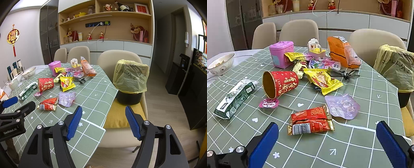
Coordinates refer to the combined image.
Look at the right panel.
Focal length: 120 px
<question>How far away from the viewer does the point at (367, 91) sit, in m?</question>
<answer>0.33 meters</answer>
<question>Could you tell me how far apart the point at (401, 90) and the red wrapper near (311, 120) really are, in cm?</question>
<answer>42 centimeters</answer>
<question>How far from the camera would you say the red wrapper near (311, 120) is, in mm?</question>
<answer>230 millimeters</answer>
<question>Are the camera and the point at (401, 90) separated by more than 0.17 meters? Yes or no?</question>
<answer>Yes</answer>
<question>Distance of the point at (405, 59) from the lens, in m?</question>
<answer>0.38 meters</answer>
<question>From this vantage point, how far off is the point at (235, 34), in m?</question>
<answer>1.65 meters</answer>
